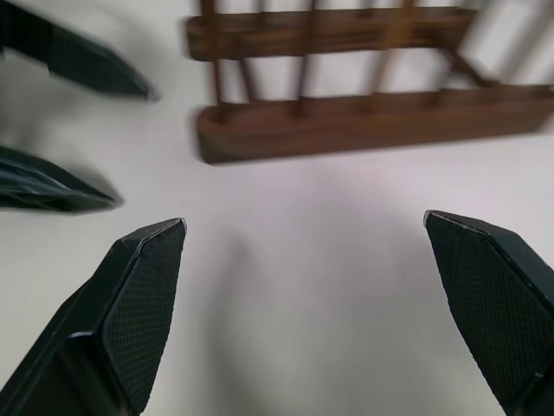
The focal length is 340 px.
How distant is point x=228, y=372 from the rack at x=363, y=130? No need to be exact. ~0.13 metres
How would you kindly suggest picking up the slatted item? Grip its solid bar gently.
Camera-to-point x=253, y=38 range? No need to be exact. ~0.23 metres
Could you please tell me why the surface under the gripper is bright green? The surface is actually white or pale grey, not bright green.
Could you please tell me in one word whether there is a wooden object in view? Yes
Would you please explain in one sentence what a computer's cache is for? A cache keeps frequently used data close at hand so the computer can get to it faster.
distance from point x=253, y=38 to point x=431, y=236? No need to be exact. ~0.19 metres
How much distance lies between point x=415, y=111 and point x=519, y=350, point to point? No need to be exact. ~0.14 metres
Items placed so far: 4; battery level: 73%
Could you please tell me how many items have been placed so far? 4 items
